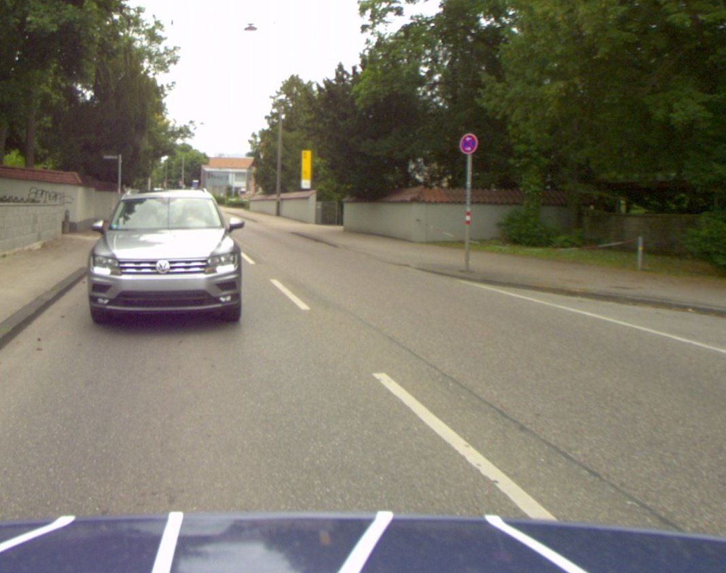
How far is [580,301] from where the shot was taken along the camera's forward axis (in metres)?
12.2

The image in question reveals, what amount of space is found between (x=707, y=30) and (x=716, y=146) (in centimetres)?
248

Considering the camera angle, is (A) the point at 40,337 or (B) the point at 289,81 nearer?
(A) the point at 40,337

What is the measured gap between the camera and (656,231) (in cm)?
2254

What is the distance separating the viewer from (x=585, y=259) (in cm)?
2031

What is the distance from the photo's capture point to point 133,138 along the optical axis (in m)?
22.7

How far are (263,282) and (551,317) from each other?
4.70 m

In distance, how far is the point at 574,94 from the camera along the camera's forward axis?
600 inches

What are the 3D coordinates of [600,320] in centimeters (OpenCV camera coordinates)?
(311, 40, 1032)

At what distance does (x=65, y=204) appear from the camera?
20743 millimetres

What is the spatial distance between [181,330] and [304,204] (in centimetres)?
3574

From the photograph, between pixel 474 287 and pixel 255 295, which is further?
pixel 474 287

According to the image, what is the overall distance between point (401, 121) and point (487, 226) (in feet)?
17.4

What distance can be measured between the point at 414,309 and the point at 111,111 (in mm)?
17488

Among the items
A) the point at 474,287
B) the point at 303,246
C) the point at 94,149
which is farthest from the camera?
the point at 94,149

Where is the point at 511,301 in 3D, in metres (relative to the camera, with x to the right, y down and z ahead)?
(2.28, 0.17, 11.88)

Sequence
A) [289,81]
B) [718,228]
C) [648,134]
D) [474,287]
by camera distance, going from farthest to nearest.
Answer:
[289,81] → [648,134] → [718,228] → [474,287]

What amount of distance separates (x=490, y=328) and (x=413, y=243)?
1489cm

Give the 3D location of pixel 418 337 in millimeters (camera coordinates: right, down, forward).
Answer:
(513, 561, 7742)

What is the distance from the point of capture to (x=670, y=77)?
15053 millimetres

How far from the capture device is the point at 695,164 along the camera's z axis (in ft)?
51.6

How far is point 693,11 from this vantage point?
13328 mm

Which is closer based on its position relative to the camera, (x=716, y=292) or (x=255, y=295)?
(x=255, y=295)
